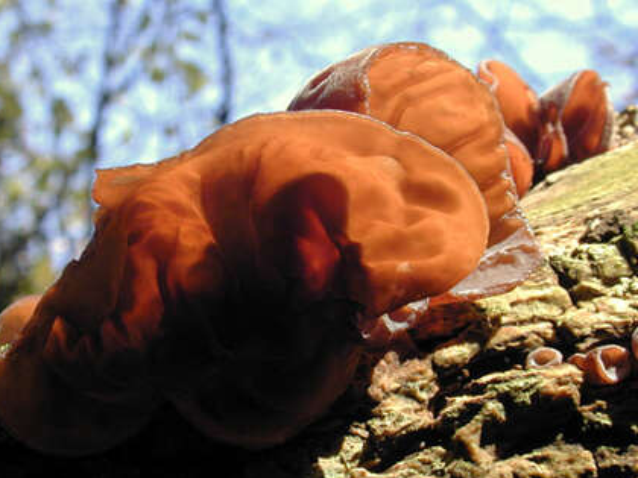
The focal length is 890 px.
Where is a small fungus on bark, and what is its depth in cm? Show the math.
Pixel: (447, 128)
Edges: (374, 49), (529, 270)
Span in pixels = sqrt((529 - 374)^2 + (270 - 49)^2) = 270 px
Actual span: about 4.1 cm
Distance = focal length * actual span / span in pixels = 890 * 4.1 / 270 = 13.5 cm
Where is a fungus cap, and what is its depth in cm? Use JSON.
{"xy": [237, 279], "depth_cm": 12.0}
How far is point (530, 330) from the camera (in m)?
0.14
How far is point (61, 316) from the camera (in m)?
0.12
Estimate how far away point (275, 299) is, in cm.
12.0
